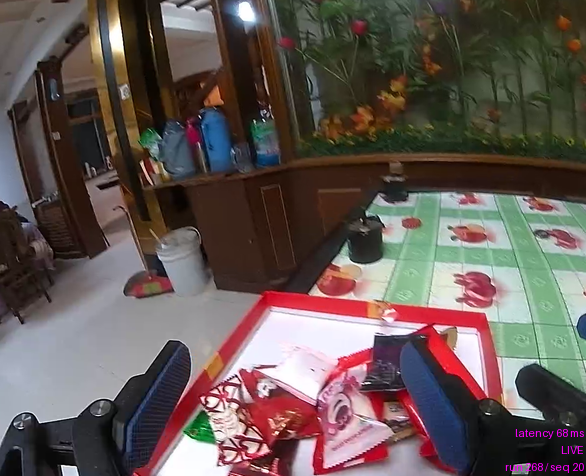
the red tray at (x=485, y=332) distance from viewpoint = 0.262 m
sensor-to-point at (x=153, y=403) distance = 0.075 m
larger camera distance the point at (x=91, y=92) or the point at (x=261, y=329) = the point at (x=91, y=92)
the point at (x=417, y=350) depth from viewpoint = 0.096 m
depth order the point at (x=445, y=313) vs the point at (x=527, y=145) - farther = the point at (x=527, y=145)
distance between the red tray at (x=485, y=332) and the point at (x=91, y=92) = 5.426 m
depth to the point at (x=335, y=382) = 0.202 m
